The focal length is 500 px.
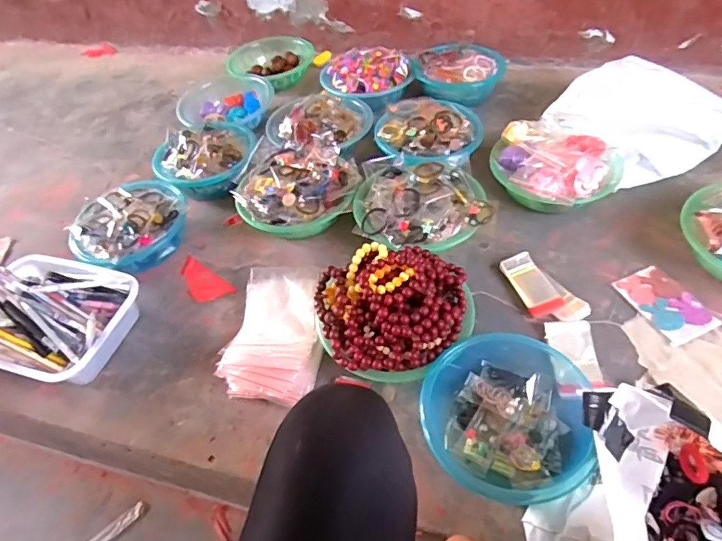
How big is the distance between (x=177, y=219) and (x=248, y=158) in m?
0.192

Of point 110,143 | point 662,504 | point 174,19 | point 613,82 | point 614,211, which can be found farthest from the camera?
point 174,19

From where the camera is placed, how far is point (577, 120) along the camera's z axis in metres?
1.041

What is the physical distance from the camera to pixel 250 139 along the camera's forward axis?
1.087 metres

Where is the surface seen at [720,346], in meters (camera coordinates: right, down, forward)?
(0.546, 0.115, 0.753)

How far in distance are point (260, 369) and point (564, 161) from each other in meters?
0.652

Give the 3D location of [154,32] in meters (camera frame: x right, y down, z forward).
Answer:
(-0.650, -0.750, 1.559)

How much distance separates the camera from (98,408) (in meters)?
0.779

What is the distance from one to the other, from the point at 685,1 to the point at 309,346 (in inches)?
46.10

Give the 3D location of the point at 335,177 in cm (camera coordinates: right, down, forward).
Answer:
(-4.9, -18.0, 96.4)

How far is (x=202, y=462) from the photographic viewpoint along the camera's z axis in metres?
0.714

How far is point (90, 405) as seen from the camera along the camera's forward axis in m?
0.782

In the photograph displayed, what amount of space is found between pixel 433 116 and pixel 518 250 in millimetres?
340

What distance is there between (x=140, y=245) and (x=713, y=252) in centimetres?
97.5

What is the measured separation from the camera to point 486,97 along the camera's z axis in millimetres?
1205

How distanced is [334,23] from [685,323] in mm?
1160

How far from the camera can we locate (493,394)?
0.698m

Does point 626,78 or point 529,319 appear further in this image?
point 626,78

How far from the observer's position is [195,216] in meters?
1.053

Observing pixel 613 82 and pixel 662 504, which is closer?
pixel 662 504

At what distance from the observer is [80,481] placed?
91.5 centimetres

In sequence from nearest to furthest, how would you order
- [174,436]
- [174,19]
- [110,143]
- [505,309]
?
[174,436] → [505,309] → [110,143] → [174,19]

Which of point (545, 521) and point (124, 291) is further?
point (124, 291)
